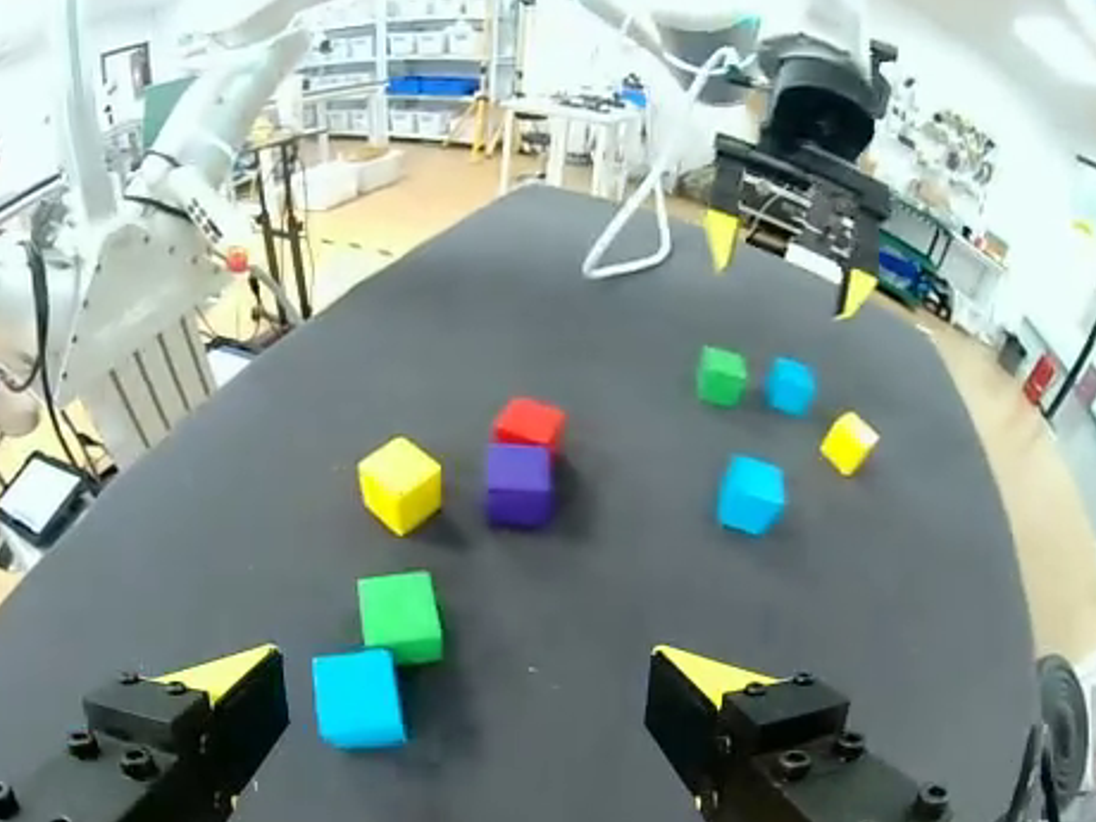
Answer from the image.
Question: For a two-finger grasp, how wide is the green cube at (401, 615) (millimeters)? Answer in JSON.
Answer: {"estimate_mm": 32}

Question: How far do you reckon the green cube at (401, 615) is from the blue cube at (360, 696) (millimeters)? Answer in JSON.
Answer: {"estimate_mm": 37}

